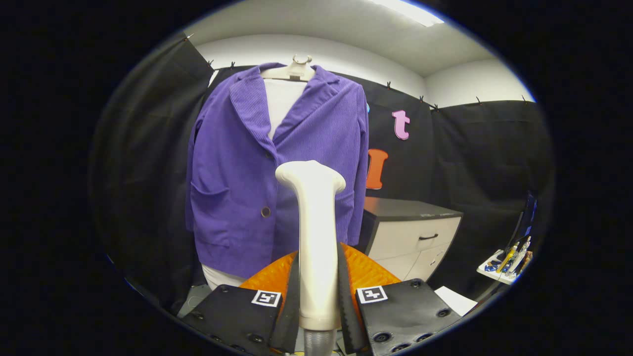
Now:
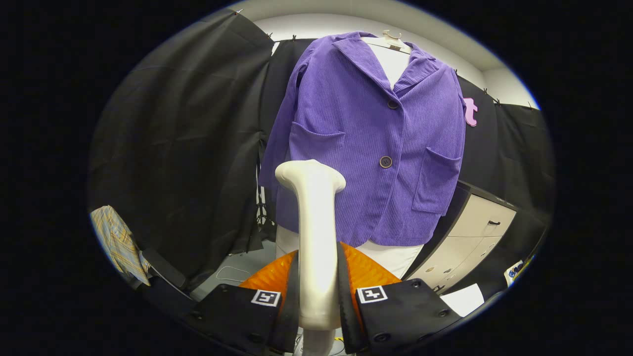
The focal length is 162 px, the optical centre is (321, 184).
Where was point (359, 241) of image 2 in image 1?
hidden
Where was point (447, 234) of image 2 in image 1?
hidden
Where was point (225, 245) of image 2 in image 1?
[185, 279]
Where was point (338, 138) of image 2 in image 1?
[224, 194]
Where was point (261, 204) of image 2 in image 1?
hidden
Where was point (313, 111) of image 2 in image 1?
[204, 170]
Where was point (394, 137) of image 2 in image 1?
[269, 189]
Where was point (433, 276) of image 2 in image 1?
hidden
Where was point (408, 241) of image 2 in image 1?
hidden
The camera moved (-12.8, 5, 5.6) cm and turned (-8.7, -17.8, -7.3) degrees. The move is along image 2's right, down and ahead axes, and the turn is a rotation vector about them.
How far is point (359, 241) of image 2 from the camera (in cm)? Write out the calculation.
In image 1: hidden, so can't triangulate
Depth by eye ≈ 30.2 cm
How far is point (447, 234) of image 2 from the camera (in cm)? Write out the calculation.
In image 1: hidden, so can't triangulate
Depth by eye ≈ 33.6 cm
